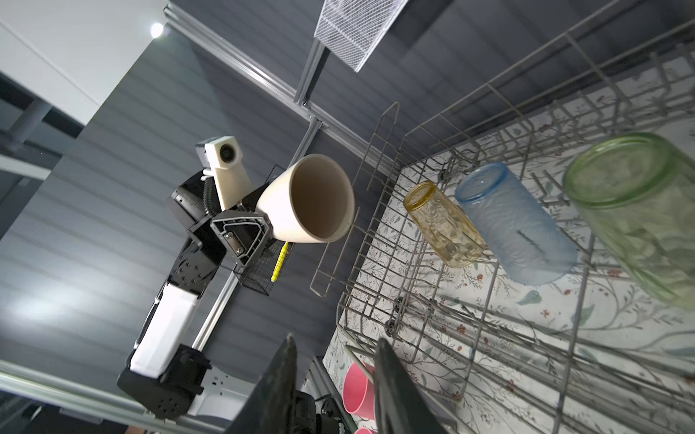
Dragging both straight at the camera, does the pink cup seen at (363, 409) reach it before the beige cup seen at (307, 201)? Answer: no
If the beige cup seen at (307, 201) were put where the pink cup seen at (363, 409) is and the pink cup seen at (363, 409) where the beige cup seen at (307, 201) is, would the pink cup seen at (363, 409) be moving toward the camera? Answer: yes
